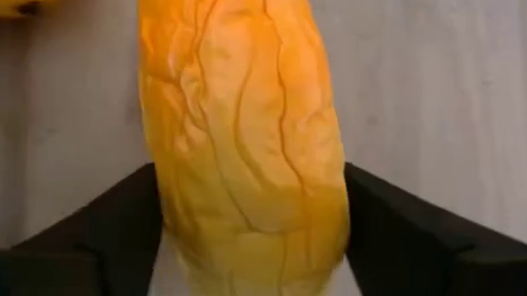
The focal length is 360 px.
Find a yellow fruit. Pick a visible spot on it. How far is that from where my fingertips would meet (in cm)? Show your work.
Where the fingertips would meet: at (246, 173), depth ~ 10.9 cm
Yellow fruit: at (242, 123), depth ~ 7.5 cm
Ahead = object depth - fingertip depth = 7.5 - 10.9 = -3.4 cm
Right of the fingertips ~ -0.4 cm
Down from the fingertips ~ -1.6 cm
Distance = sqrt(ahead**2 + right**2 + down**2) = sqrt((-3.4)**2 + (-0.4)**2 + (-1.6)**2) = 3.8 cm
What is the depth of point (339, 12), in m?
0.127
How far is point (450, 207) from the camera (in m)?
0.123
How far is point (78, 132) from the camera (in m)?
0.118
